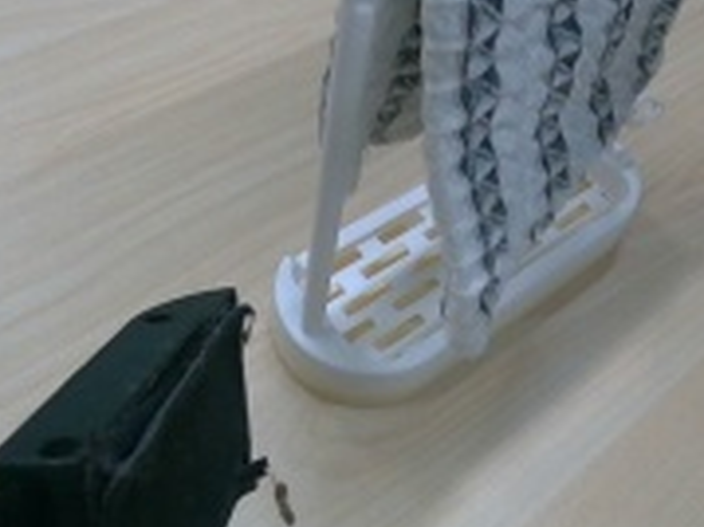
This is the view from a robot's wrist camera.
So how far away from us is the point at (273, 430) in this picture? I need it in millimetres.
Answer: 289mm
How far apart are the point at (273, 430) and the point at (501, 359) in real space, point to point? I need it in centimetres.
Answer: 8.7cm
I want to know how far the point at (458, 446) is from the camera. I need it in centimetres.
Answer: 29.1cm
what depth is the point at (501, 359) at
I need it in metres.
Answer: 0.313m
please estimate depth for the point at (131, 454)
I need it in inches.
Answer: 2.9in
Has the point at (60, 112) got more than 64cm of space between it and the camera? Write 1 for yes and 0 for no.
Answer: 0
